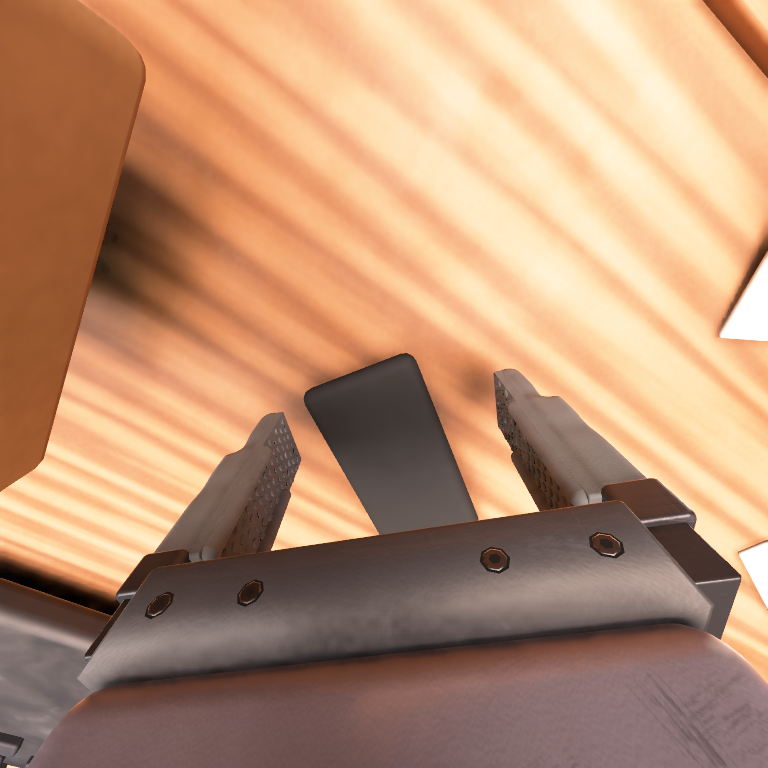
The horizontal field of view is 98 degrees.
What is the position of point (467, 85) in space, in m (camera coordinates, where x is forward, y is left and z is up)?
(0.120, -0.030, 0.108)

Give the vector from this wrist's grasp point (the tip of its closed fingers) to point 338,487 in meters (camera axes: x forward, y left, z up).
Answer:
(0.045, 0.030, -0.046)

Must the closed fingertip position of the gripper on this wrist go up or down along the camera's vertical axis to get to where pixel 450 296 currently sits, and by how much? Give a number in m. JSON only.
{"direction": "up", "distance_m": 0.056}

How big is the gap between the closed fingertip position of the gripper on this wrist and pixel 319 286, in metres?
0.07

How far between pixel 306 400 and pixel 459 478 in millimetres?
93

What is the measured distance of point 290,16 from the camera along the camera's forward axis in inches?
4.44

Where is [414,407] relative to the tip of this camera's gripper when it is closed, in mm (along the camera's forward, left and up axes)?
(8, -12, 4)

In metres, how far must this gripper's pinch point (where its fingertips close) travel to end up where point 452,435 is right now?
0.05

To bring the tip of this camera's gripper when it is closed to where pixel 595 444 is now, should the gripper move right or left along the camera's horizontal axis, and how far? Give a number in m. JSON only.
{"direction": "right", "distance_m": 0.053}

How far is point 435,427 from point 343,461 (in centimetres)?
5.2

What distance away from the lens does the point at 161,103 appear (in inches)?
4.84

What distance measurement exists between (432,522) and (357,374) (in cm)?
10.1

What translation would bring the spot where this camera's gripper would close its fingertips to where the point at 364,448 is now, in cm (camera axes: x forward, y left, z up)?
(1.8, 1.3, -1.8)

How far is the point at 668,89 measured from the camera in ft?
0.39

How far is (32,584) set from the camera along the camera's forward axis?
9.34 inches

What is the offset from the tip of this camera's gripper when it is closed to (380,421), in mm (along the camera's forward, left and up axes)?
(12, 5, -3)

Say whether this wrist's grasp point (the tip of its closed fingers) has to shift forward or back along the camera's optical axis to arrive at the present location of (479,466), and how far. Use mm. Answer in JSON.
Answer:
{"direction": "forward", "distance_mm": 37}

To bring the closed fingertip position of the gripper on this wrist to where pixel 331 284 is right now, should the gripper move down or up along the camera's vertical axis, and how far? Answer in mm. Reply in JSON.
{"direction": "up", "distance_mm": 61}

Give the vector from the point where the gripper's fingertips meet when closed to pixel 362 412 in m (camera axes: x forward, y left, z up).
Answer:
(0.010, 0.014, 0.002)

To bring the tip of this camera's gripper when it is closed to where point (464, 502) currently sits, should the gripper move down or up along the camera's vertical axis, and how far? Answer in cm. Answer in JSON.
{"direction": "down", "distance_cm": 5.1}
